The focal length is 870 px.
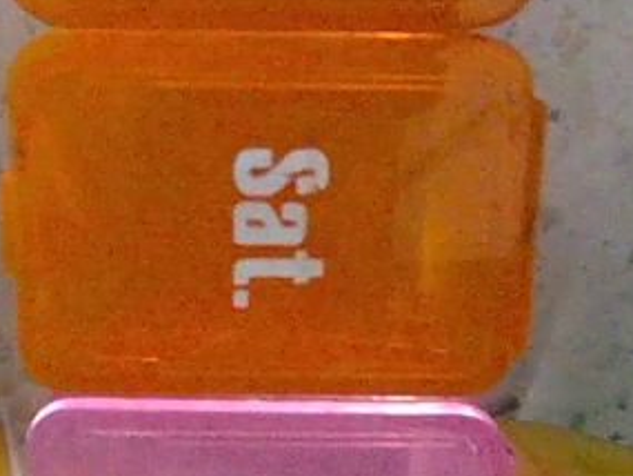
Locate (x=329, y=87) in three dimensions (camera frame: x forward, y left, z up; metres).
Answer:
(0.063, -0.001, 0.011)

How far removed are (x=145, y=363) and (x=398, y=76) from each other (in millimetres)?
29

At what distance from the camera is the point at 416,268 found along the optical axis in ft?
0.222

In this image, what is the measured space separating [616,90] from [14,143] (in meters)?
0.059

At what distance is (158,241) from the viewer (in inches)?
2.57

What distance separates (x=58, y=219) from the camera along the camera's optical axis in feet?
0.211

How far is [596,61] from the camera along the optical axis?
0.287 ft

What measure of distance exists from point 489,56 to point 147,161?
2.6 cm

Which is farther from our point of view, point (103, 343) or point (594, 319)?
point (594, 319)

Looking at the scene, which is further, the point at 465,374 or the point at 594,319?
the point at 594,319

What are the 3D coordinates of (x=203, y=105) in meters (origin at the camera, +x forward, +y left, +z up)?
(0.063, 0.008, 0.010)

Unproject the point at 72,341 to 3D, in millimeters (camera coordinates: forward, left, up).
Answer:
(68, 19, -8)

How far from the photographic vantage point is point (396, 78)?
6.4 cm

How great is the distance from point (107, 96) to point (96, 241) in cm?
1.1

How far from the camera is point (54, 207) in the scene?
6.4cm

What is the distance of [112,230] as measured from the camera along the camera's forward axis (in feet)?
0.213

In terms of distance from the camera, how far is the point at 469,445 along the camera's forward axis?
0.075m

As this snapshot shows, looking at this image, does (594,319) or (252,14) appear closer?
(252,14)

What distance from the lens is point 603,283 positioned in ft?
0.310

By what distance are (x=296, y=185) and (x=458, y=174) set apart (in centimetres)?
1.2
